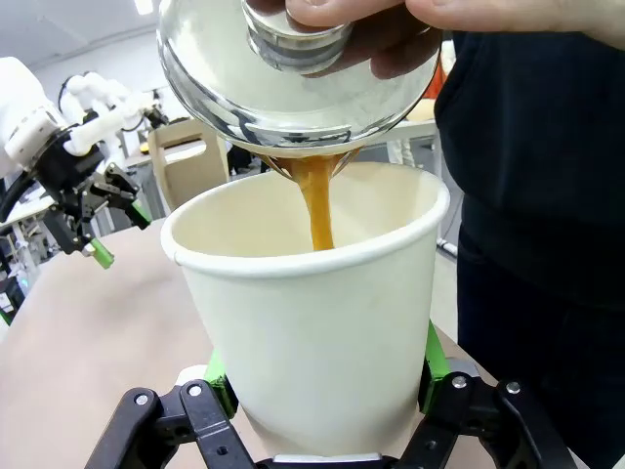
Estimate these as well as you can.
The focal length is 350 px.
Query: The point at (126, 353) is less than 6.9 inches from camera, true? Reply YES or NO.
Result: NO.
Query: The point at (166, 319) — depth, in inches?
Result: Around 16.9 inches.
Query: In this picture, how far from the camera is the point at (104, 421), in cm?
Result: Around 27.9 centimetres.
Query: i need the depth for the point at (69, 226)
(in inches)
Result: Around 14.0 inches.
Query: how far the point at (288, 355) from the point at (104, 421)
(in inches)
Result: Around 12.6 inches.
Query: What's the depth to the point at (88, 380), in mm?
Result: Around 332 millimetres.
